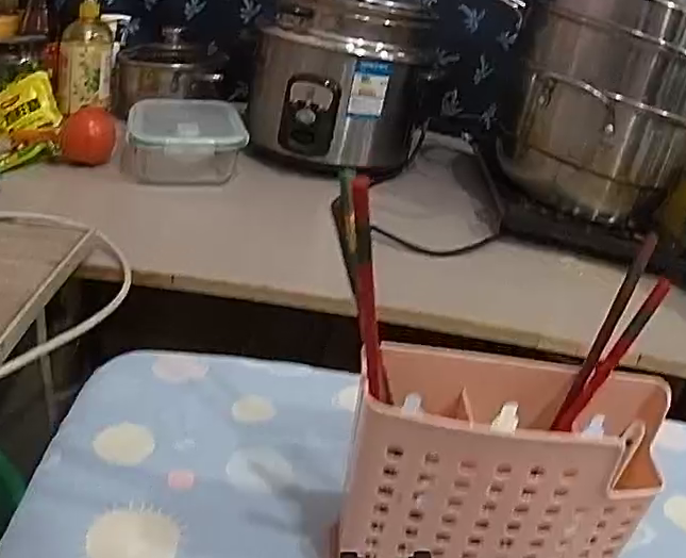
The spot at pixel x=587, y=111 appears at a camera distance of 0.736 m.
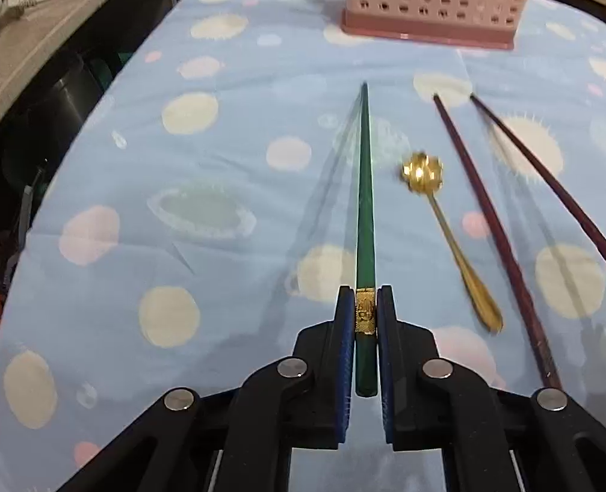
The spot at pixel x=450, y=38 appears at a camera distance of 0.299 m.
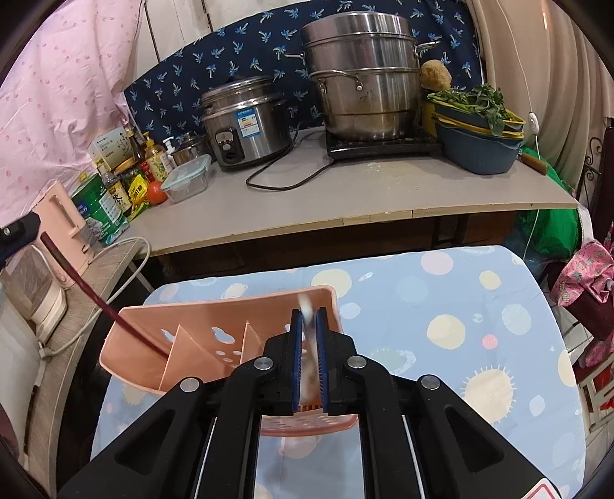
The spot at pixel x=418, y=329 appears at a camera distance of 0.238 m.
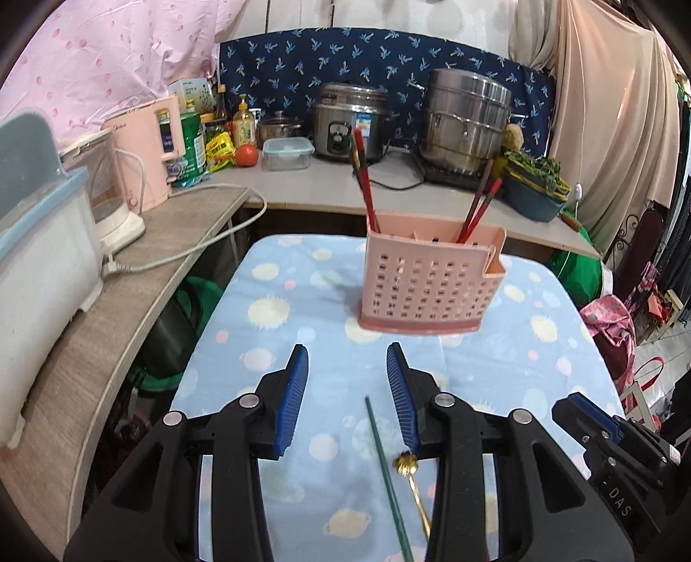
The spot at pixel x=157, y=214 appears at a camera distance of 0.452 m.
